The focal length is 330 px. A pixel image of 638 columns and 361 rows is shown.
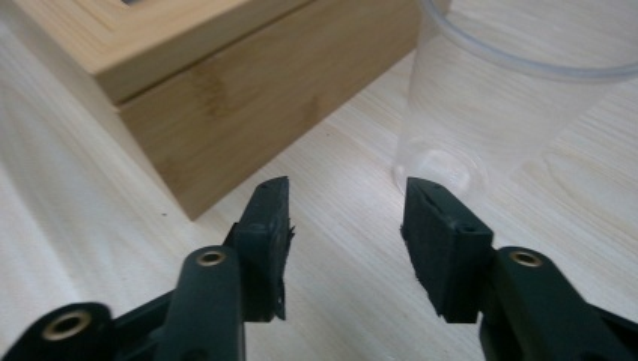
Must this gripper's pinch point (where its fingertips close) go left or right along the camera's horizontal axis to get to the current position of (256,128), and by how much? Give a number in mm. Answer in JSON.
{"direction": "left", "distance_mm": 37}

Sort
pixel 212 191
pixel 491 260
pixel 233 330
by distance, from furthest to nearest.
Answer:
pixel 212 191, pixel 491 260, pixel 233 330

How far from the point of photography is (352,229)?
159 millimetres

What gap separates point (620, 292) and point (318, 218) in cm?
13.9

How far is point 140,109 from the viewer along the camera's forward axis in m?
0.10

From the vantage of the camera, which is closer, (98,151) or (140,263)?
(140,263)

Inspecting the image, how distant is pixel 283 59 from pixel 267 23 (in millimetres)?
20

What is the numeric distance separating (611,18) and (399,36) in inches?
7.92

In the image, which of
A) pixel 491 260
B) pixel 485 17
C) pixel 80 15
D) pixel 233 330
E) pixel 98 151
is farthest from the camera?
pixel 485 17

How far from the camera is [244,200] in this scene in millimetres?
166

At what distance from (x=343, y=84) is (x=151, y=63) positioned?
117 millimetres

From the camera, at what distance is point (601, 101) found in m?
0.21

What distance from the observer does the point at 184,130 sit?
12.0cm

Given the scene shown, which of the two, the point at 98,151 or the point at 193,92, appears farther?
the point at 98,151

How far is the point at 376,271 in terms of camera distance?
0.15m

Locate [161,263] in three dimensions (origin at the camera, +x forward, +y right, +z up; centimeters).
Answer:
(14.8, -7.1, -3.8)

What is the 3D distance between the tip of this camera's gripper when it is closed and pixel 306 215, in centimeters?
5.3

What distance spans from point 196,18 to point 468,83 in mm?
88

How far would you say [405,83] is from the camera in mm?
217

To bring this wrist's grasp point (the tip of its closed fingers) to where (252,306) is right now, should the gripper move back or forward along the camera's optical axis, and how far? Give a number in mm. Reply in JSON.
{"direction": "back", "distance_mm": 39}

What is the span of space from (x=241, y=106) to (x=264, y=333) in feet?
0.31

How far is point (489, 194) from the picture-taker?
16.8cm

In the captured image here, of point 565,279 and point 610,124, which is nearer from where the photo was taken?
point 565,279

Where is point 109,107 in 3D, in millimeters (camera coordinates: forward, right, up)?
(100, -64, 23)

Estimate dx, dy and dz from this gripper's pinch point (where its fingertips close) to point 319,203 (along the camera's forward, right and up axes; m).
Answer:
(0.054, -0.008, -0.003)

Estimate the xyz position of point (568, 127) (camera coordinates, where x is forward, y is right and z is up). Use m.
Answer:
(0.199, 0.154, 0.033)

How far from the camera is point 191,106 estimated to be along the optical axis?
116 millimetres
